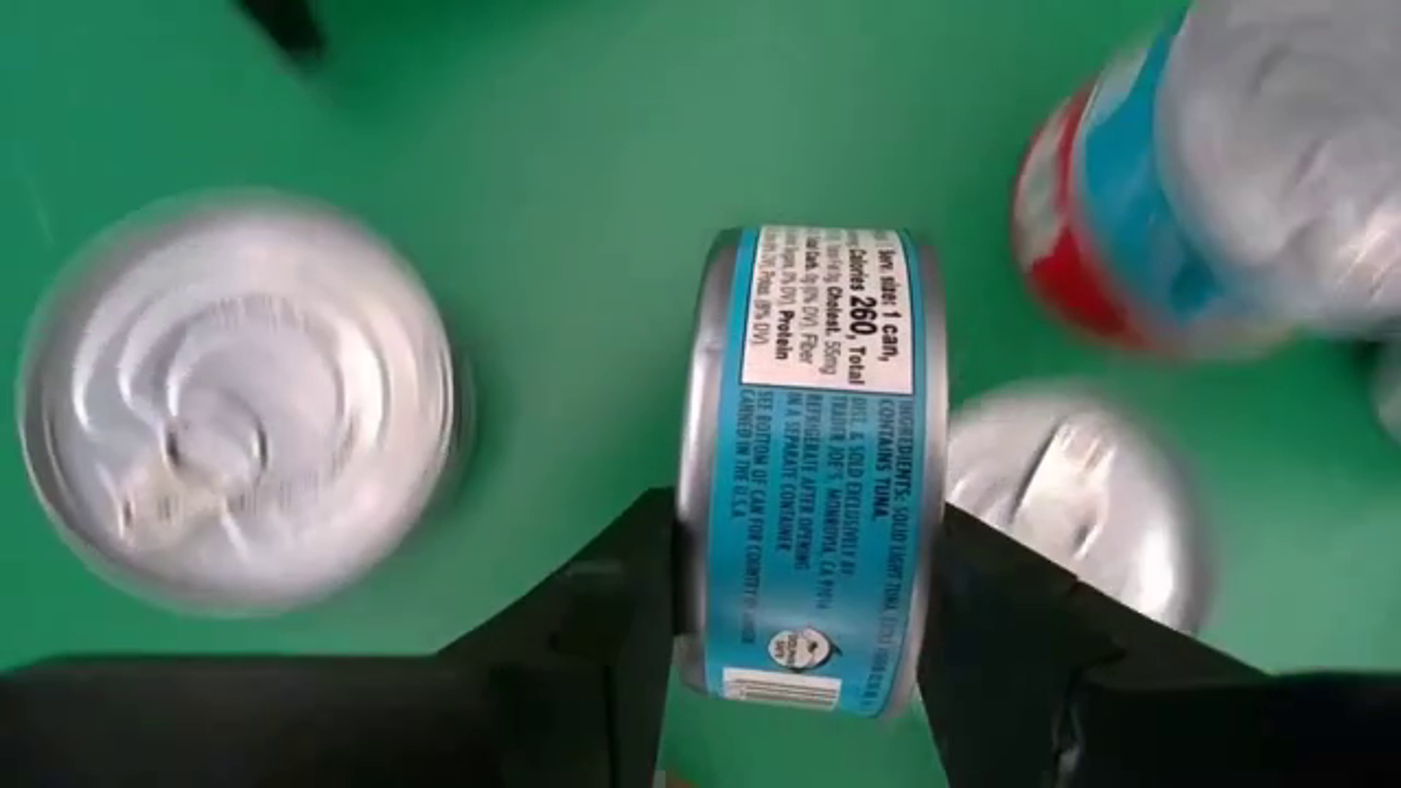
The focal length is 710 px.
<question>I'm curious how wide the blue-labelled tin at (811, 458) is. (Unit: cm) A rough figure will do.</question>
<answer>3 cm.</answer>
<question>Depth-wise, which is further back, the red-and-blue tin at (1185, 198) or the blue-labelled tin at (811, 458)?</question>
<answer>The red-and-blue tin.</answer>
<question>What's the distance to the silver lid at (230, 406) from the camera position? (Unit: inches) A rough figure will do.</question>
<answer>6 in.</answer>
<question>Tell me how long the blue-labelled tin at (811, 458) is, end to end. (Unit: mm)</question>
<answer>70 mm.</answer>
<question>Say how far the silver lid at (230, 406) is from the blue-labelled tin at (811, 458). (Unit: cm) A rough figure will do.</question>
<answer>13 cm.</answer>
